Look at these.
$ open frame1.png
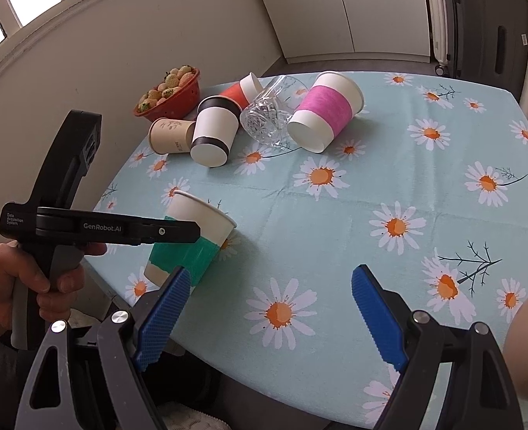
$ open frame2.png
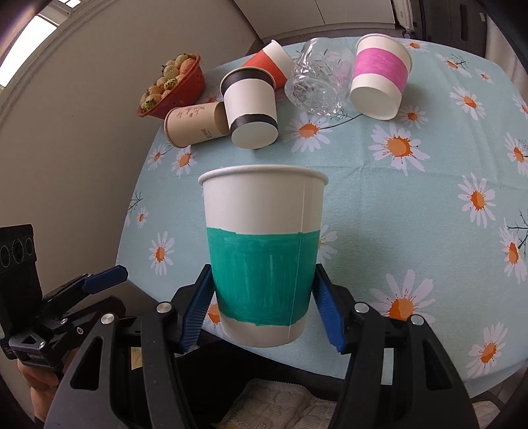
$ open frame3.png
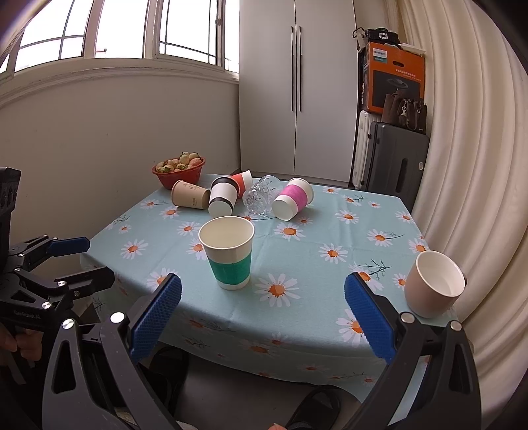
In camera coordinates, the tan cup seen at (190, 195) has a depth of 475 mm.
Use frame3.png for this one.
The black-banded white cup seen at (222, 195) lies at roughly 443 mm from the camera.
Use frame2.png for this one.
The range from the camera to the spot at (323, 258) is 173 mm.
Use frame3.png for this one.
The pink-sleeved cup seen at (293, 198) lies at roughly 435 mm from the camera.
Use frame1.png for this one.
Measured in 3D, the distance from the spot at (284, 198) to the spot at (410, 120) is 208 mm.
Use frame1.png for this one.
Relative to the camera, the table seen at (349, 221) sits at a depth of 223 mm.
